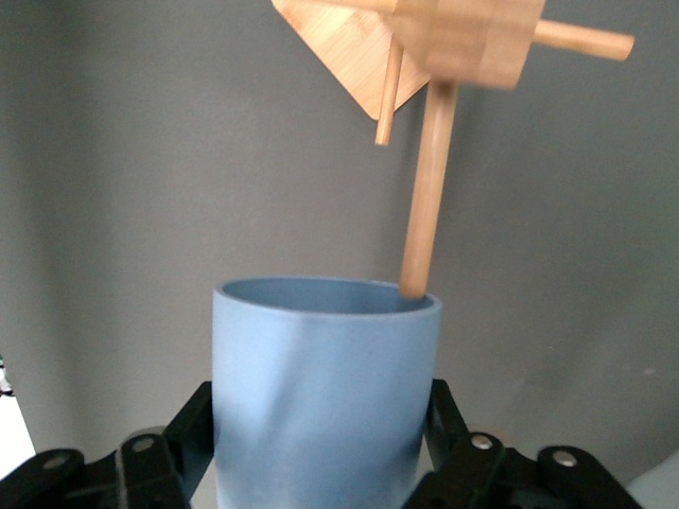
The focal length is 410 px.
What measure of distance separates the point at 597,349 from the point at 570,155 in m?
0.327

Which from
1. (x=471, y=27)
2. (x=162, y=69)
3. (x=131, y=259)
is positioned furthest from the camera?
(x=131, y=259)

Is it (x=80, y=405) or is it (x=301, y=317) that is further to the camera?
(x=80, y=405)

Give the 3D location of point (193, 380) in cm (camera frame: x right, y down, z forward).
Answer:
(-25.3, 21.1, 69.5)

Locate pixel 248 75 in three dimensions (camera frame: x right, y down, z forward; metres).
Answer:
(-0.099, -0.190, 0.431)

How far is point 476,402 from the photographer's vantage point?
2.280ft

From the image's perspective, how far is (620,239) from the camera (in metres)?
0.518

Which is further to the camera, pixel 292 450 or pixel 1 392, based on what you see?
pixel 1 392

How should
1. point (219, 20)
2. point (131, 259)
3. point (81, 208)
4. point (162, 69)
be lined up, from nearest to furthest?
1. point (219, 20)
2. point (162, 69)
3. point (81, 208)
4. point (131, 259)

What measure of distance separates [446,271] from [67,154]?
49.5 centimetres

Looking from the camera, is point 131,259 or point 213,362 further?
point 131,259

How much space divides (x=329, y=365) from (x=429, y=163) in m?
0.073

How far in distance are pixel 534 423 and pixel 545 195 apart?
44.5 centimetres

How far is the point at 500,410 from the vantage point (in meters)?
0.704

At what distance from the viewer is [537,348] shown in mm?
624

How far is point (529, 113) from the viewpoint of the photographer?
441mm

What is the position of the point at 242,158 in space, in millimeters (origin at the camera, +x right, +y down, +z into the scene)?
(-118, -114, 481)

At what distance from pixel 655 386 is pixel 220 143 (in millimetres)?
755

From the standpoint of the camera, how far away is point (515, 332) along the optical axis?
60.9cm

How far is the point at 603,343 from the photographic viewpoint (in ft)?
2.010

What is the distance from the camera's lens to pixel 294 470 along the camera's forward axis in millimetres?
112

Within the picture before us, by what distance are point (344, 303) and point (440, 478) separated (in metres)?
0.103

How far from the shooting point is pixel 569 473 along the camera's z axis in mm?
95
